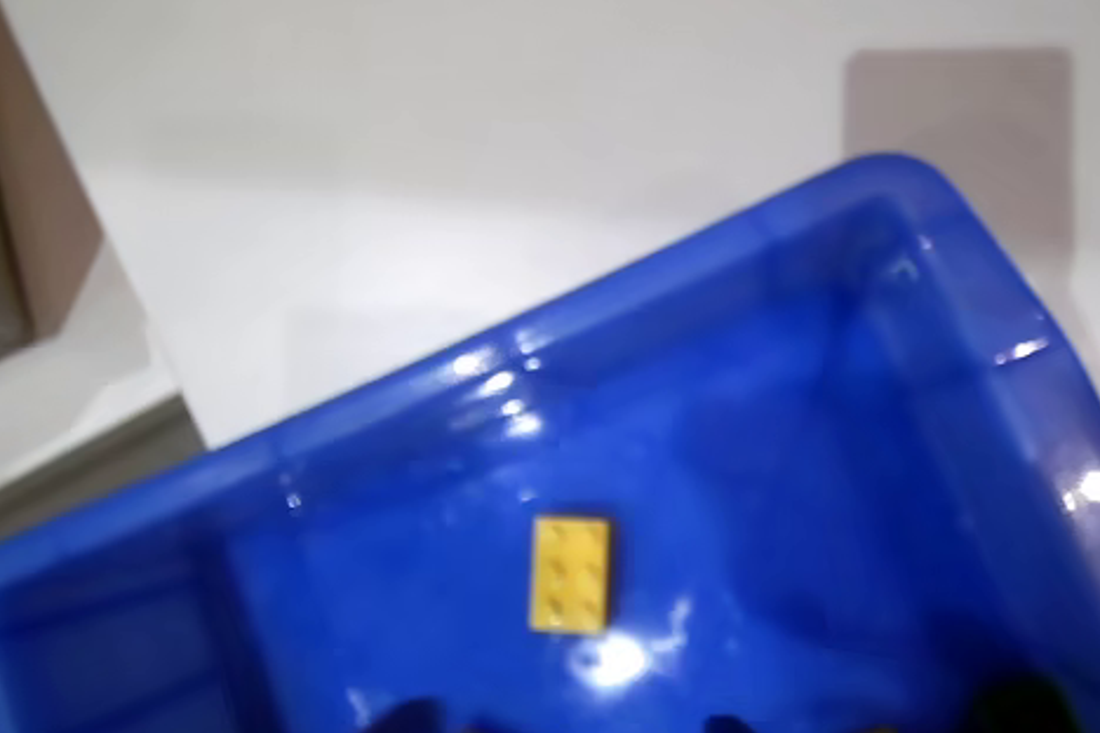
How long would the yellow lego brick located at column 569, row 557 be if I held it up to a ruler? About 27mm
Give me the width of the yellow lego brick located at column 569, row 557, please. About 17mm
